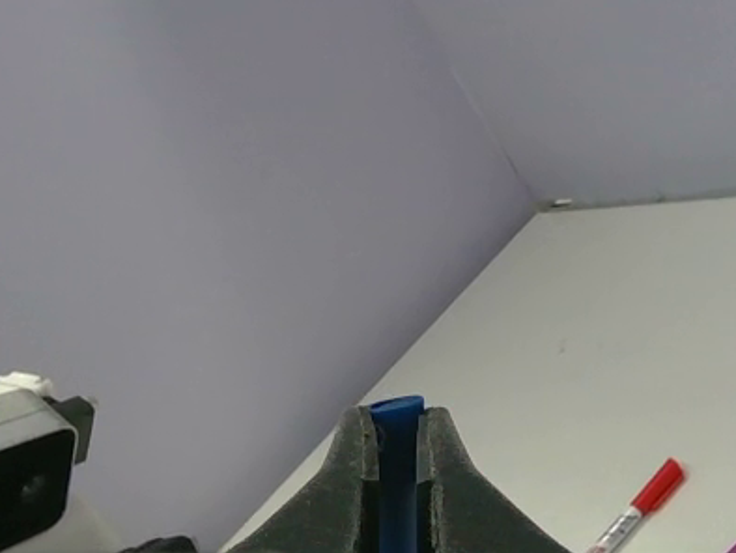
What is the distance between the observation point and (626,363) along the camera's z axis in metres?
0.577

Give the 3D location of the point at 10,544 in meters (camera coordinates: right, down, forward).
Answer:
(-0.104, 0.078, 0.211)

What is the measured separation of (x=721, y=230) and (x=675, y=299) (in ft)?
0.302

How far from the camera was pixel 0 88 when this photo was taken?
2.240 feet

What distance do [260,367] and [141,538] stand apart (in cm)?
21.4

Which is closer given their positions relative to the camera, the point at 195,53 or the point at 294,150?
the point at 195,53

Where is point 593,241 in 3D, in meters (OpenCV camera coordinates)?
(0.240, -0.036, 0.776)

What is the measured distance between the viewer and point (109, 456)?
0.727 metres

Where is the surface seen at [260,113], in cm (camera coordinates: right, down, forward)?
(-11.1, -16.9, 79.3)

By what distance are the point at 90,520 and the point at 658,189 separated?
2.309 feet

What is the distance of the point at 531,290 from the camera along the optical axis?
77.4cm

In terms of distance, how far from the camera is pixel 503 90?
0.862 m

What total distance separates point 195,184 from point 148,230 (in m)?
0.067

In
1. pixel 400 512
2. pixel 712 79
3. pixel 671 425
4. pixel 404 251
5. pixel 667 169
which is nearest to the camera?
pixel 400 512

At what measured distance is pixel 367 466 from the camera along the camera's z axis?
0.354ft

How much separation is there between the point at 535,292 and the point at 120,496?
472mm

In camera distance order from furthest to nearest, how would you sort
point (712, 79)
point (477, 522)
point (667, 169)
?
point (667, 169), point (712, 79), point (477, 522)

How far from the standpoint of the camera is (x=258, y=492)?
2.611 ft

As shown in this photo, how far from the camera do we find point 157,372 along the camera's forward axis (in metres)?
0.749

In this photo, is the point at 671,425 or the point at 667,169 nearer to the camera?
the point at 671,425

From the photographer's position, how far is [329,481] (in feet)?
0.333

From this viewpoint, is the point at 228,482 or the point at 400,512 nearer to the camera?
the point at 400,512

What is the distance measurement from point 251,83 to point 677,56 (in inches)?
16.44
